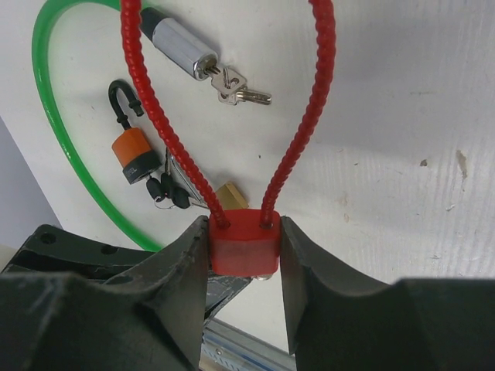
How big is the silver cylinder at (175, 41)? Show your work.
True span: about 4.1 cm
Opposite edges: (156, 27), (208, 67)
Span in pixels = sqrt((208 - 156)^2 + (67 - 27)^2) = 66 px
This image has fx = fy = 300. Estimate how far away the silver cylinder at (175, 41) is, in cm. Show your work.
Distance = focal length * true span / span in pixels = 300 * 4.1 / 66 = 18.6 cm
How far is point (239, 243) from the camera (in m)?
0.131
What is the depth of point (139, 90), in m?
0.097
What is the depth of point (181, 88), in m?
0.227
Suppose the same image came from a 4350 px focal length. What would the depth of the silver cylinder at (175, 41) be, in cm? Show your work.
Distance = focal length * true span / span in pixels = 4350 * 4.1 / 66 = 270.2 cm
